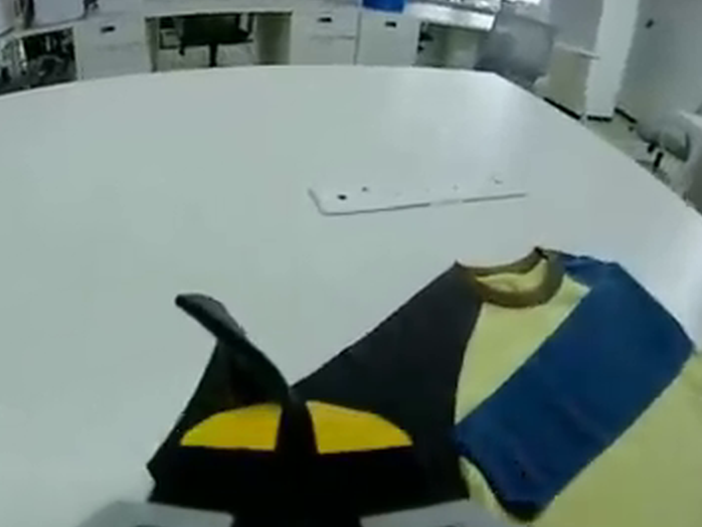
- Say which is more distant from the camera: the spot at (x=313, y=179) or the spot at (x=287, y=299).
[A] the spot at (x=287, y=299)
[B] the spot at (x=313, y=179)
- [B]
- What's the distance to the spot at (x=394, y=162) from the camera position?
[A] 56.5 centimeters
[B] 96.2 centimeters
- [A]
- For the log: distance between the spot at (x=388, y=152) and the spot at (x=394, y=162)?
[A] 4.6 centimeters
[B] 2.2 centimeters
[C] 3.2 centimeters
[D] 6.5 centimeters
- [C]
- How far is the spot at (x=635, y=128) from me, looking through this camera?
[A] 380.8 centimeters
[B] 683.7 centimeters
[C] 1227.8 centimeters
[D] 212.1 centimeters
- [A]
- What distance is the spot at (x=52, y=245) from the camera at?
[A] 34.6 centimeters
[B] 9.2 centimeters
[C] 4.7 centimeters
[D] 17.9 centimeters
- [A]
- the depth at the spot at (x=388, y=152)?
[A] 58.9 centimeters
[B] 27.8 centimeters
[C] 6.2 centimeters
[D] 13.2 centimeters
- [A]
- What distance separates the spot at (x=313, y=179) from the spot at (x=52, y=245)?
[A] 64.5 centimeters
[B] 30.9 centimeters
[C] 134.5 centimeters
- [B]
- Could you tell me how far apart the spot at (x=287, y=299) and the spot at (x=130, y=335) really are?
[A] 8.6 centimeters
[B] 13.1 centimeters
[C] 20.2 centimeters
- [B]
